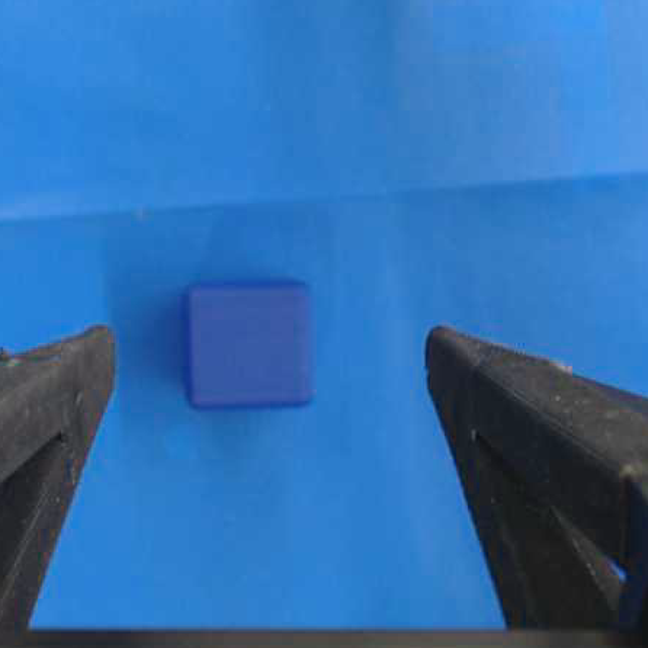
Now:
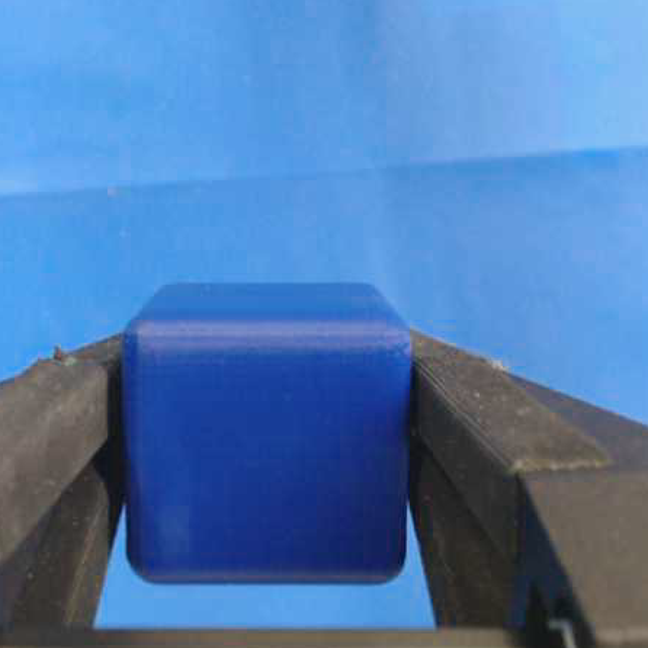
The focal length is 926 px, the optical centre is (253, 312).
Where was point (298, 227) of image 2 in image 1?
[314, 250]
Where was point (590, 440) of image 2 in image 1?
on the gripper
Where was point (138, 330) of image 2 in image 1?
moved
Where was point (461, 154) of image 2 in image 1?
[471, 180]
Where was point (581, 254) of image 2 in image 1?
[587, 276]
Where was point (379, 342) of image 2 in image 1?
moved
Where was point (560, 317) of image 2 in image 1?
[566, 336]
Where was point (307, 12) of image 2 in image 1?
[323, 44]
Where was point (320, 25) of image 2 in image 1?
[336, 56]
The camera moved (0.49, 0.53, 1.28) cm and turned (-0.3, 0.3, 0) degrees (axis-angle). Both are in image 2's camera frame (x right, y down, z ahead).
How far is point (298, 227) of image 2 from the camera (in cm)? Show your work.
In image 1: (314, 250)
Lens distortion: small
Corrected for the turn = (314, 250) rotated by (0.3, -0.3, 0) degrees = (309, 245)
Shift in y = 245 - 227 = 18 px
Pixels from centre = 245 - 312 = -67 px
Depth = (focal length * move down - pixels from centre * move ahead) / shift = (926 * 0.53 - (-67) * 1.28) / 18 = (490.78 - (-85.76)) / 18 = 576.54 / 18 = 32.0 cm
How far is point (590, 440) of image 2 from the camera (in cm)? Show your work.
In image 1: it moves with the camera, so can't triangulate
Depth by eye ~ 10.0 cm
